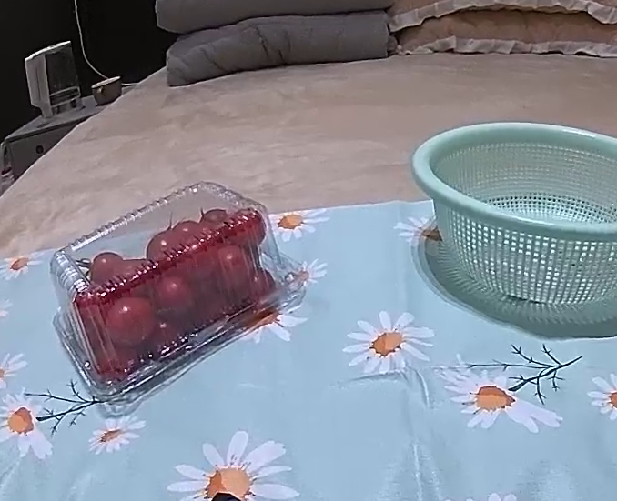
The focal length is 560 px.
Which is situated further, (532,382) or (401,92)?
(401,92)

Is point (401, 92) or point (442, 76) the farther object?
point (442, 76)

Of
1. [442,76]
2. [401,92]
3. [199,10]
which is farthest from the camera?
[199,10]

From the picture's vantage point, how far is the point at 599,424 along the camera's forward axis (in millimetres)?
251

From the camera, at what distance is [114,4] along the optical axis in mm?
1788

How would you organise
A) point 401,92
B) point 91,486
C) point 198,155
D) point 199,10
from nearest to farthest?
point 91,486 < point 198,155 < point 401,92 < point 199,10

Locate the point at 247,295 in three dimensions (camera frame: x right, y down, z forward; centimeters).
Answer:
(-4.3, 3.0, 39.0)

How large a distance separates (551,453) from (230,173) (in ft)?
1.699

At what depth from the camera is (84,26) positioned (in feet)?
5.887

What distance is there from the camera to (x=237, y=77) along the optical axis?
135.9 centimetres

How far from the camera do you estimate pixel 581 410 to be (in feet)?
0.861

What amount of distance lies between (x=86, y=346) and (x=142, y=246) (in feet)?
0.263

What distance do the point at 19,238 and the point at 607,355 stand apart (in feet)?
2.133

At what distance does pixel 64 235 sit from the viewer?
0.612 m

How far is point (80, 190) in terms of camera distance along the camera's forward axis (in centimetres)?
75.2

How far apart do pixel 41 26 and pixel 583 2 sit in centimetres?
183.5

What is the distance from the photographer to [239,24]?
1413 mm

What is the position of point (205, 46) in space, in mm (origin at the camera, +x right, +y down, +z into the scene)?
(-300, -539, 1418)

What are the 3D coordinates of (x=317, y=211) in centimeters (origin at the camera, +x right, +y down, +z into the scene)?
(0.7, -3.6, 52.1)

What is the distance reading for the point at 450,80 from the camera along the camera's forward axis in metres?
1.052

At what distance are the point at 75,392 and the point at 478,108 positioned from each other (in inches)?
27.71

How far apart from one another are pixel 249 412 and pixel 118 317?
105mm

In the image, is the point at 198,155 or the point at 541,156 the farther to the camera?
the point at 198,155
